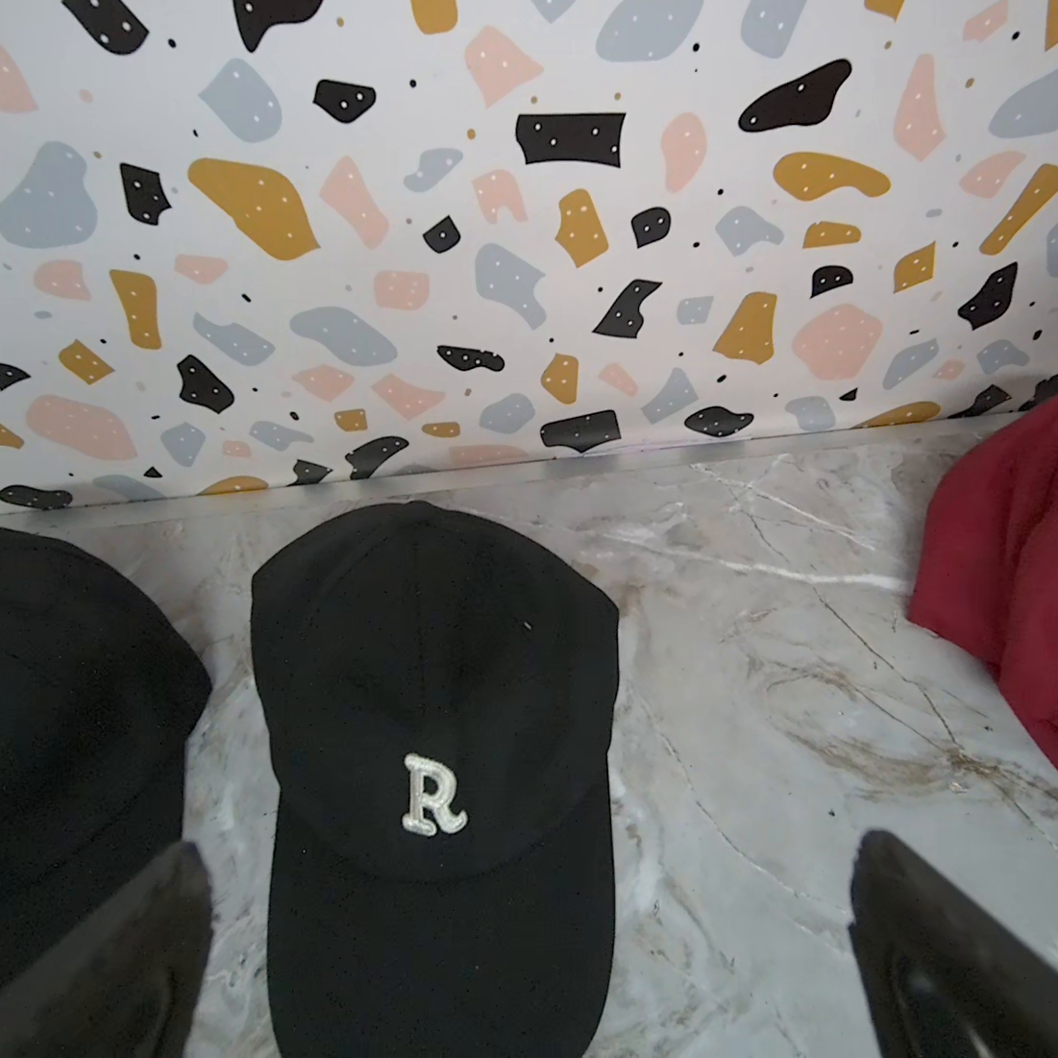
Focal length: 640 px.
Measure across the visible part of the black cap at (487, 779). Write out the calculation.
Actual size ≈ 16.0 cm
Edge pixels: (279, 779), (607, 779)
Apparent size = 607 − 279 = 328 px
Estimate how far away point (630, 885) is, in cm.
30.3
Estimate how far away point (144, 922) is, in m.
0.08
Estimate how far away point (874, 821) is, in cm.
31.0
